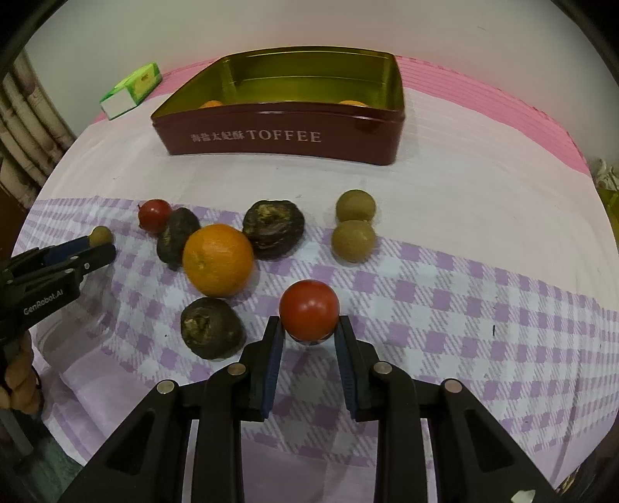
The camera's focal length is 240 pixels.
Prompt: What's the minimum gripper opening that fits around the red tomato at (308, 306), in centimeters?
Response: 2.9 centimeters.

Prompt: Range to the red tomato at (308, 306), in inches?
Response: 4.2 inches.

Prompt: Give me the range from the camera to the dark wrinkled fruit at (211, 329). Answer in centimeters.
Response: 11.2 centimeters.

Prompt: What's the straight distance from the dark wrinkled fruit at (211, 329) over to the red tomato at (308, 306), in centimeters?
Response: 5.1 centimeters.

